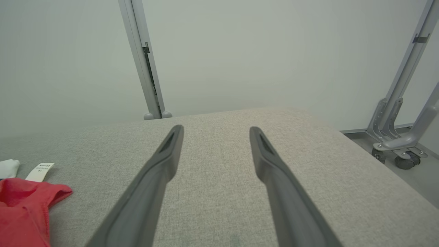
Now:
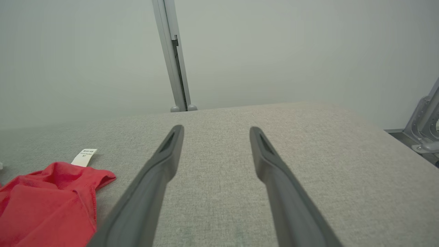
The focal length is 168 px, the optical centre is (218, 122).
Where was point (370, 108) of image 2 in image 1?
[335, 110]
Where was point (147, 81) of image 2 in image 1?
[117, 88]
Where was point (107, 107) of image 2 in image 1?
[75, 116]
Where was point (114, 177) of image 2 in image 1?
[71, 192]
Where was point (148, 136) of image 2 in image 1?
[112, 146]
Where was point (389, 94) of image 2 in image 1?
[351, 97]
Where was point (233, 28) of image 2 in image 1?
[203, 36]
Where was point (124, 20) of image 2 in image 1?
[91, 26]
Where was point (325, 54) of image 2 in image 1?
[291, 61]
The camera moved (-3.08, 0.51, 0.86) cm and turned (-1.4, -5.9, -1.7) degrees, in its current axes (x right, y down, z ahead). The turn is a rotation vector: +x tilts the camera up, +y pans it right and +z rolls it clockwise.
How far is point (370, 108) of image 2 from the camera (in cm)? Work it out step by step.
Match in image 1: (335, 110)
Lens distortion: too large to triangulate
Depth ~ 68.0 cm
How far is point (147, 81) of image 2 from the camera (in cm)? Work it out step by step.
Match in image 1: (117, 88)
Lens distortion: small
Without the rotation = (117, 88) rotated by (1.4, 5.9, 1.7) degrees = (140, 83)
Disparity in x = 140 - 147 = -7 px, too small to triangulate
Depth ~ 62.0 cm
